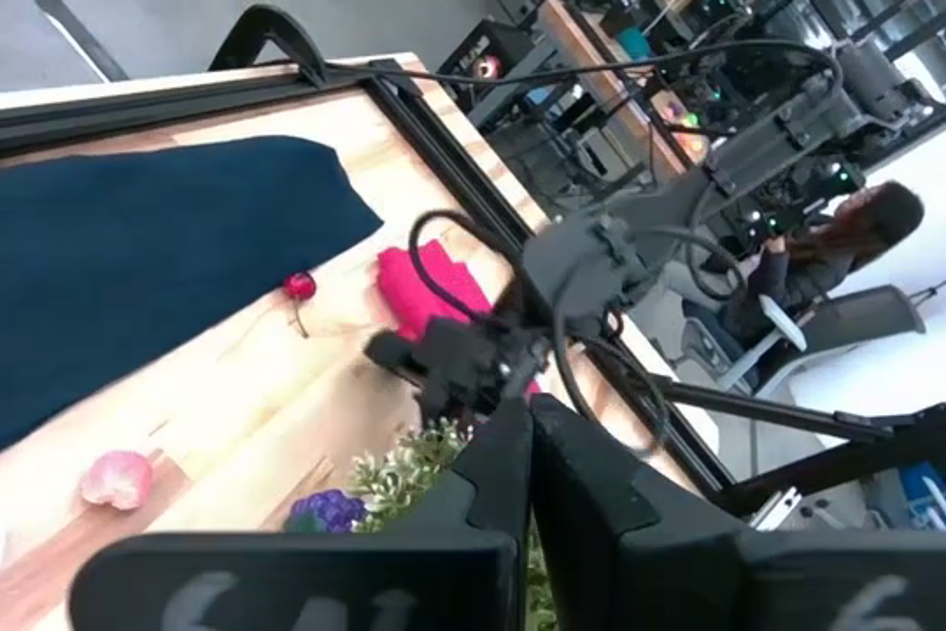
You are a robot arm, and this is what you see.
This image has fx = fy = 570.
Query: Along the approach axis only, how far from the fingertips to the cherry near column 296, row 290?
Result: Roughly 327 mm.
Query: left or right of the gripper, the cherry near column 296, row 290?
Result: Left.
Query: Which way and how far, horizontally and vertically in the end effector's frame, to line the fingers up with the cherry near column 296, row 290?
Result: 149 mm to the left, 73 mm down.
